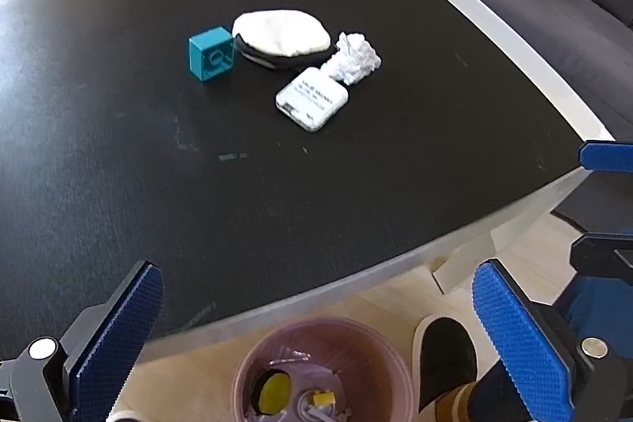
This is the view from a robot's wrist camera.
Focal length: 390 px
The teal block near (211, 51) is roughly 3.8 cm across.
